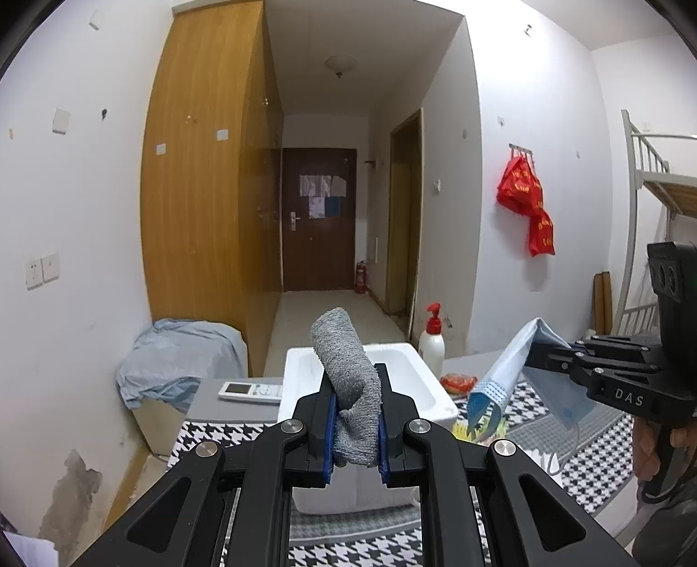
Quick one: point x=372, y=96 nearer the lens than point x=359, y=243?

yes

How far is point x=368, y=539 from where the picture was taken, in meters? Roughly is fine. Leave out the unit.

0.2

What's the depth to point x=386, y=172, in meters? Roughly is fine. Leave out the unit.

2.9

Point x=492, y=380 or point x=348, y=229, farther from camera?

point x=348, y=229

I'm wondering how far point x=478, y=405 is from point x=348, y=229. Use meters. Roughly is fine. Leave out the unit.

3.9

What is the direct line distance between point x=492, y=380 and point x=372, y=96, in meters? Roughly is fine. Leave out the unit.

3.6

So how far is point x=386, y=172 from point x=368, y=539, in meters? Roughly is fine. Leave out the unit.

3.2

